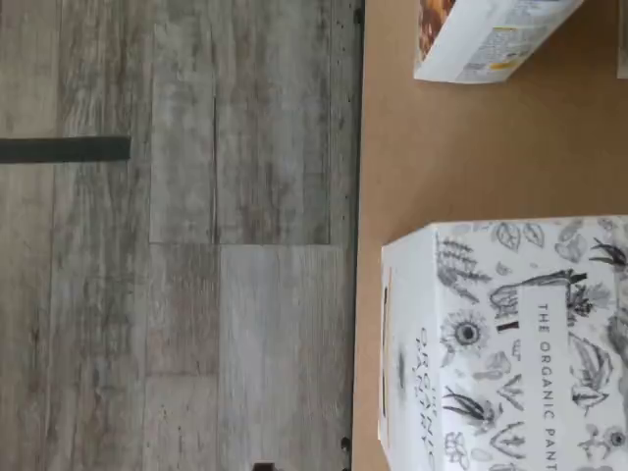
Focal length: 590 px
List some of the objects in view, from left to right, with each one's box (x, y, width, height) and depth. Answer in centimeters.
white food box: [379, 216, 249, 255], 18.3 cm
white food box: [414, 0, 170, 83], 30.5 cm

